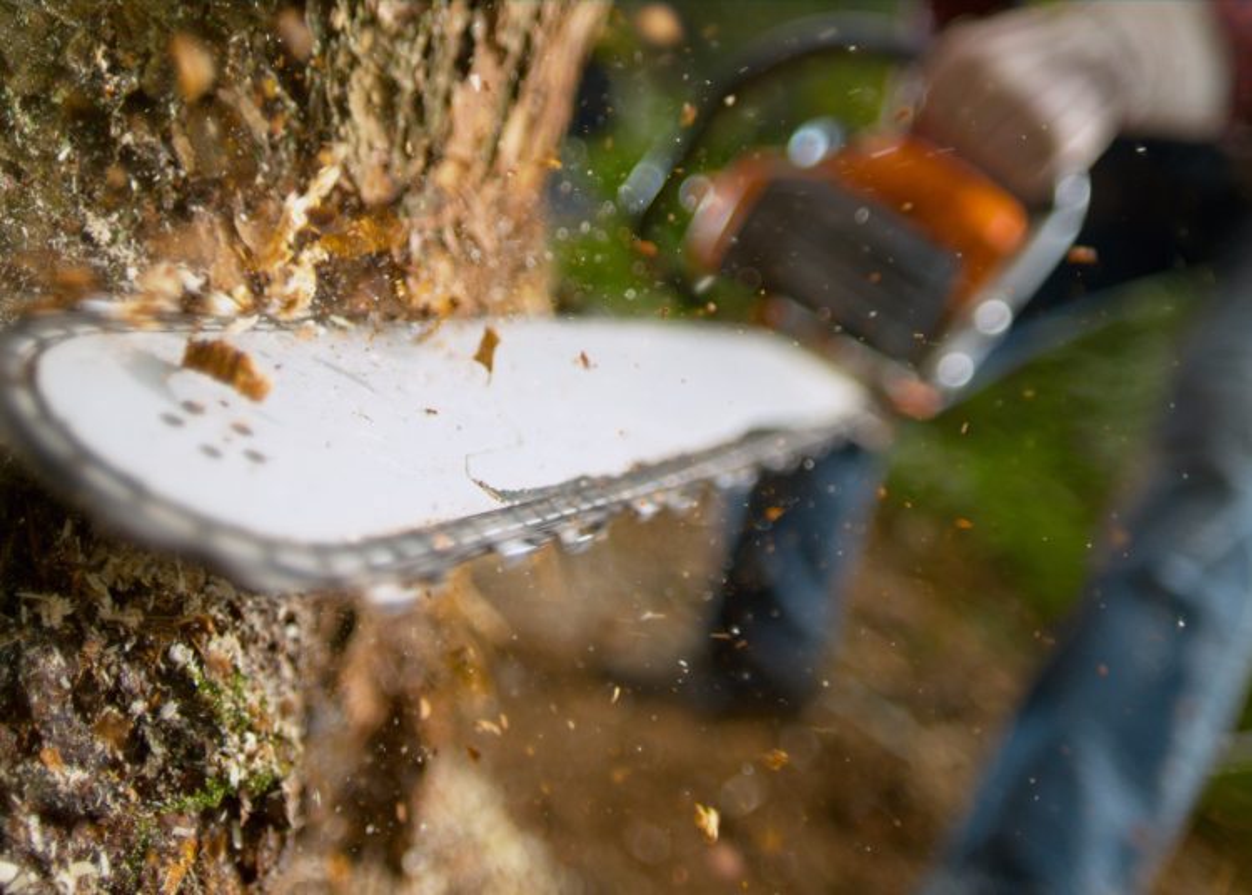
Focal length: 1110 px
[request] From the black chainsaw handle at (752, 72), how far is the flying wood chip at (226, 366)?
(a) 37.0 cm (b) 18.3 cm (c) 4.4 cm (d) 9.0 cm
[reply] a
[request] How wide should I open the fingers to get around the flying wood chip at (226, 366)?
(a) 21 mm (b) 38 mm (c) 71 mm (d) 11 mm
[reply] d
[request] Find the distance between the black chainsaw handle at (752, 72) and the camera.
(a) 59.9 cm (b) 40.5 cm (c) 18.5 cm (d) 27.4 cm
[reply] a
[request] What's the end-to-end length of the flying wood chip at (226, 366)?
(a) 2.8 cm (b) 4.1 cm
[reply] a
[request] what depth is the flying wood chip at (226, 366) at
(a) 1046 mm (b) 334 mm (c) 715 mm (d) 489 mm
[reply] b
